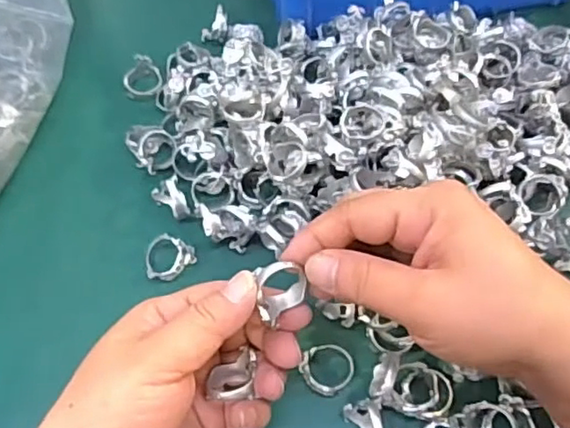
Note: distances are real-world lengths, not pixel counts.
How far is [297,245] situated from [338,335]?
0.095m

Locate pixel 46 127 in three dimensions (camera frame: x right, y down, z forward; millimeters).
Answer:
(-162, -59, 406)

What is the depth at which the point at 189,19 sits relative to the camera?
1.550 ft

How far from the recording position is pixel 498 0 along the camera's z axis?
440 mm

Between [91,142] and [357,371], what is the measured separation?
231 mm

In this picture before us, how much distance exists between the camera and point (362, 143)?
1.100 feet

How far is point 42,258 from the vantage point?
36.2 centimetres

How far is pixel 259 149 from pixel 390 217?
0.124 m

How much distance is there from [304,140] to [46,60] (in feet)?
0.688

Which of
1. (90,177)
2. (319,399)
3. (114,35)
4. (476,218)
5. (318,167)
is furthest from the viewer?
(114,35)

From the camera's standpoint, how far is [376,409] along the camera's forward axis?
291mm

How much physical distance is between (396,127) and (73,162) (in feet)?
0.691

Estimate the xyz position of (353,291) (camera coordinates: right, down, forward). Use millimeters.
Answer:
(28, 31, 244)

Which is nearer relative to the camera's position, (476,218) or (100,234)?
(476,218)

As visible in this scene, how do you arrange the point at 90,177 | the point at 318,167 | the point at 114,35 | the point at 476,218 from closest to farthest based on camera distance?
the point at 476,218, the point at 318,167, the point at 90,177, the point at 114,35

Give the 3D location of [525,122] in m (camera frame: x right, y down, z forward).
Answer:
(0.155, -0.059, 0.386)

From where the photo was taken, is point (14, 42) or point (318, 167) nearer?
point (318, 167)

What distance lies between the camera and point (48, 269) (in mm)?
359

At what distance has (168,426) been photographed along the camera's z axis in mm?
234

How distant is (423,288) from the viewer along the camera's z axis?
0.227 metres

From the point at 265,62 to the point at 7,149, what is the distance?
0.174 metres

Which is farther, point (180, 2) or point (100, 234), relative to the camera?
point (180, 2)

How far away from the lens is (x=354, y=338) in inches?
12.99
